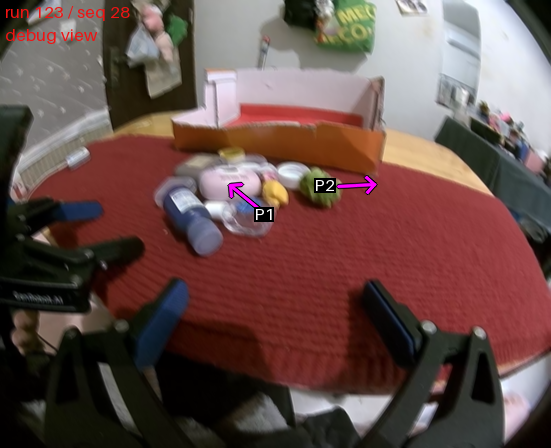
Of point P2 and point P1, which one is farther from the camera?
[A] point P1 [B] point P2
B
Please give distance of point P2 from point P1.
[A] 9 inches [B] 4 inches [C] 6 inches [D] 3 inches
C
